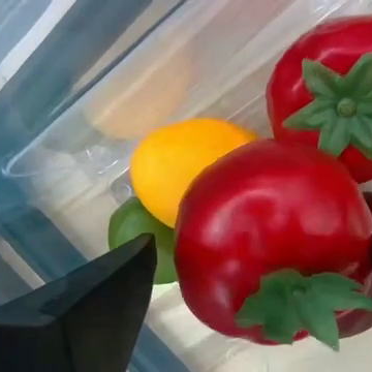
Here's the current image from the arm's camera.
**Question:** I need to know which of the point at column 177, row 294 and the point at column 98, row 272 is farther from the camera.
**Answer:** The point at column 177, row 294

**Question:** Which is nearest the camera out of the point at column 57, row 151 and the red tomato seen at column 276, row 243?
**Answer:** The red tomato seen at column 276, row 243

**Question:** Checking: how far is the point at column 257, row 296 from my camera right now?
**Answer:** Approximately 91 millimetres

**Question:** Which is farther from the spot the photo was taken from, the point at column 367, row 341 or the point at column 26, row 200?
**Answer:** The point at column 26, row 200

